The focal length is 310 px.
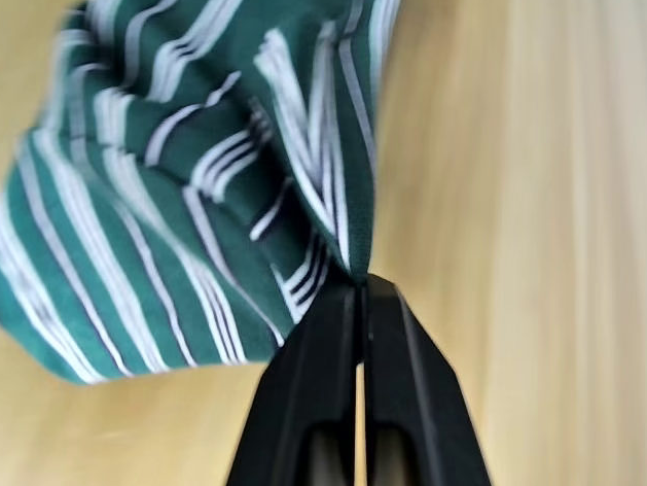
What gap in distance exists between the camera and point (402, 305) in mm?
73

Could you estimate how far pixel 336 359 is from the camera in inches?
2.38

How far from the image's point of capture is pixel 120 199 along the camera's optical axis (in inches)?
5.73

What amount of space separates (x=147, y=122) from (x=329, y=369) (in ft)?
0.47

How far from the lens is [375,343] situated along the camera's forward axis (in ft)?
0.20

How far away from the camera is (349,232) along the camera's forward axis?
0.289ft

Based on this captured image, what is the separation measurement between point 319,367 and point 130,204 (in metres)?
0.13

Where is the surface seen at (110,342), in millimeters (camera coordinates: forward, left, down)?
(143, 97, 45)

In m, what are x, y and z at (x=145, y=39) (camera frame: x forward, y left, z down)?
(0.163, 0.089, -0.101)

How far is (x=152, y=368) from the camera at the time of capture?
14.5 cm

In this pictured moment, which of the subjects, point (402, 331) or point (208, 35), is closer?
point (402, 331)

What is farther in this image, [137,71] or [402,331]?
[137,71]

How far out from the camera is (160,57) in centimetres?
16.3

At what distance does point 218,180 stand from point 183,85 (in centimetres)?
5.7

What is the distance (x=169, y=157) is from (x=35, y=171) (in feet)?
0.20

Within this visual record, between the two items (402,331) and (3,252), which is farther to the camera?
(3,252)

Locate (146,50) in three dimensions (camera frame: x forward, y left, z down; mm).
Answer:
(163, 88, -96)

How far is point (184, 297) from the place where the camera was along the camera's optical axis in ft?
0.47

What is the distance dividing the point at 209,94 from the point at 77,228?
8.7cm

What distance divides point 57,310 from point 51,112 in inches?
3.56

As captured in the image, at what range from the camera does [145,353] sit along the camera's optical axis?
5.67 inches
